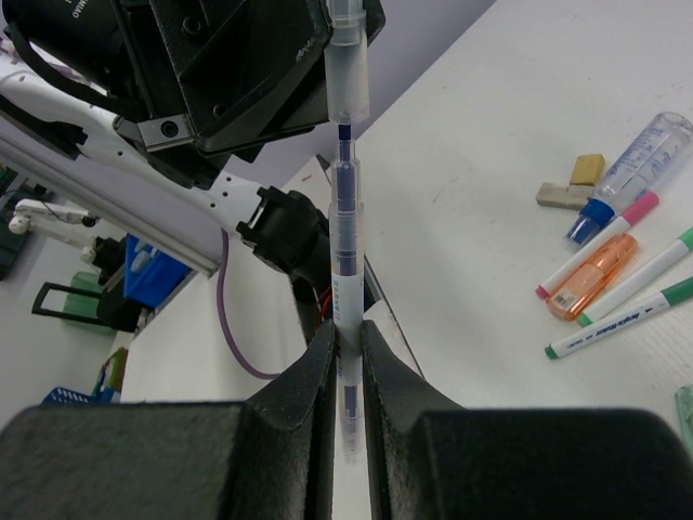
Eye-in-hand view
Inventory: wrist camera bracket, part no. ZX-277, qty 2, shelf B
> Which is farther out, the orange highlighter at (x=590, y=277) or the grey block at (x=562, y=195)?
grey block
> What distance separates the green-capped pen at (x=623, y=321) from the camera in cm? Round it.
31
> am i right that the point at (x=531, y=168) is further from camera than the pink-capped pen at (x=598, y=242)
yes
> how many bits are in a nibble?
four
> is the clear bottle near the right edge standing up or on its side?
It's lying on its side.
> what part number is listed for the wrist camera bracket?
ZX-277
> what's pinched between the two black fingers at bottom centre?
a clear pen with dark blue ink
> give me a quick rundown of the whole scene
A gripper holds a see-through pen upright over a white work surface, with black robot hardware above it. Markers, a bottle, an orange plastic item and two small blocks lie on the right. Another white robot arm and some bins are in the background on the left.
